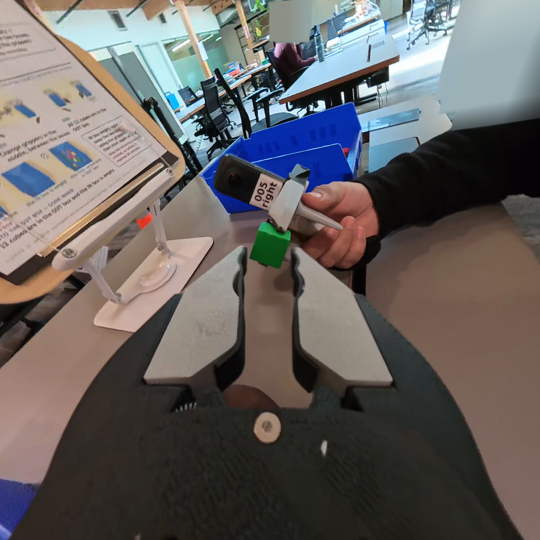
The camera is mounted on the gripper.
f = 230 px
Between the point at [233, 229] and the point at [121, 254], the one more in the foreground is the point at [233, 229].
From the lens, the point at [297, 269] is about 11.1 centimetres away.
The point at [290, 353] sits 24.5 centimetres from the camera.
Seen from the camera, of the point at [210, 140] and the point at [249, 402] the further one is the point at [210, 140].
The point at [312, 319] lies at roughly 8.2 centimetres from the camera.
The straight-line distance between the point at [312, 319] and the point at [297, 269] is 3.4 centimetres.
